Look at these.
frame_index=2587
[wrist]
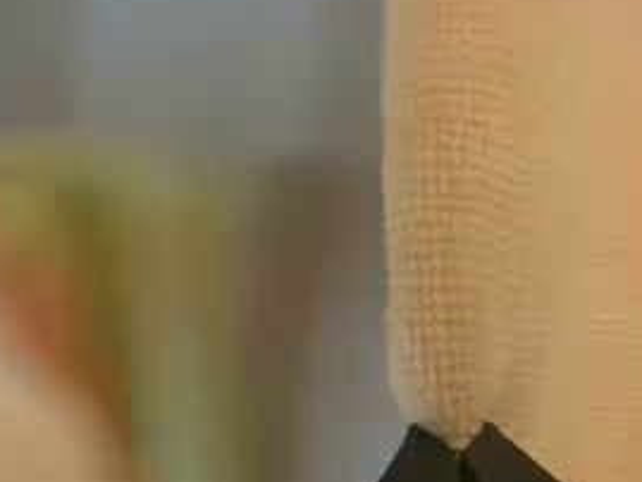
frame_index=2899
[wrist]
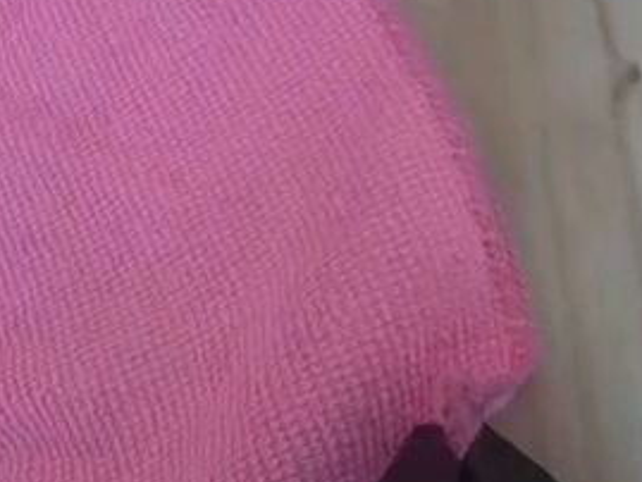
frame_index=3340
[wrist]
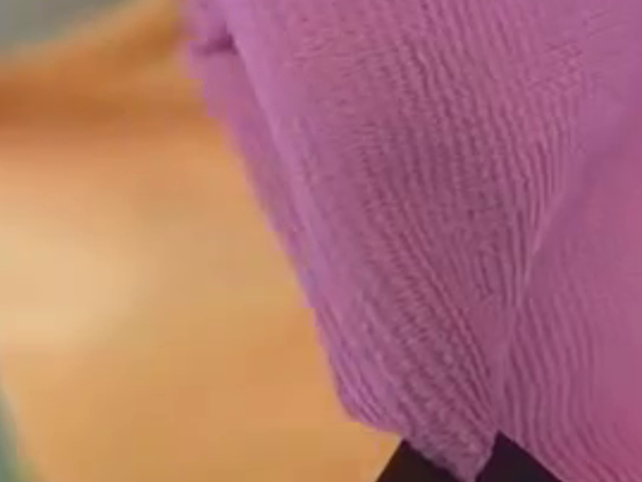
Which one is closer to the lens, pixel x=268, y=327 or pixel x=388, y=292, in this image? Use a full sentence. Checking pixel x=268, y=327 against pixel x=388, y=292, the one with less depth is pixel x=388, y=292.
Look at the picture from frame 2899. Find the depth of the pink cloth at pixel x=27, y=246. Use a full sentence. Relative to the camera, the pink cloth at pixel x=27, y=246 sits at a depth of 5.6 in.
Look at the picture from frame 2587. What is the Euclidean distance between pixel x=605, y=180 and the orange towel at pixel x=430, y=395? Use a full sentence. The vector from pixel x=605, y=180 to the orange towel at pixel x=430, y=395 has a length of 3.0 in.
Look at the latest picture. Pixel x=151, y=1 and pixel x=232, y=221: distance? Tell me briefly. Straight-line distance, pixel x=151, y=1 to pixel x=232, y=221: 2.6 in.
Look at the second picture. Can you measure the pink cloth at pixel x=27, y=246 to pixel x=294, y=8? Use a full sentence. As the crow flies, the pink cloth at pixel x=27, y=246 to pixel x=294, y=8 is 2.5 in.
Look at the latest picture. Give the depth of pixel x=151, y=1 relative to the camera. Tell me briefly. The depth at pixel x=151, y=1 is 8.9 in.
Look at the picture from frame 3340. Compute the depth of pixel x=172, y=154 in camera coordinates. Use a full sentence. As far as I can tell, pixel x=172, y=154 is 8.6 in from the camera.
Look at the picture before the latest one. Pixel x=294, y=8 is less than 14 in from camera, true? yes
